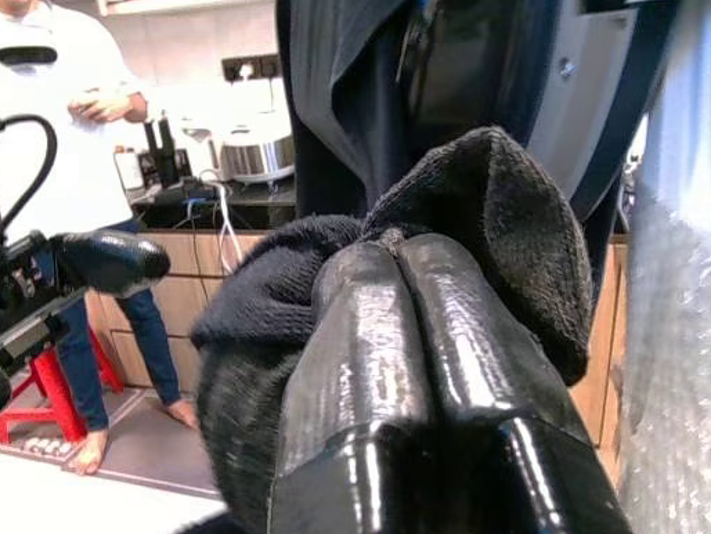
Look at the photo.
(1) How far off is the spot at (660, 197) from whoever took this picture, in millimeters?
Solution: 246 millimeters or so.
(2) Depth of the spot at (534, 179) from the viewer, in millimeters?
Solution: Approximately 99 millimeters.
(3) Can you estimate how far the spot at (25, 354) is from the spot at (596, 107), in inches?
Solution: roughly 10.8 inches
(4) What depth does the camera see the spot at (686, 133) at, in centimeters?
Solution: Approximately 23.2 centimeters.
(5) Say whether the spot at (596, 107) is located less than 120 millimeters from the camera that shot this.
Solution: No
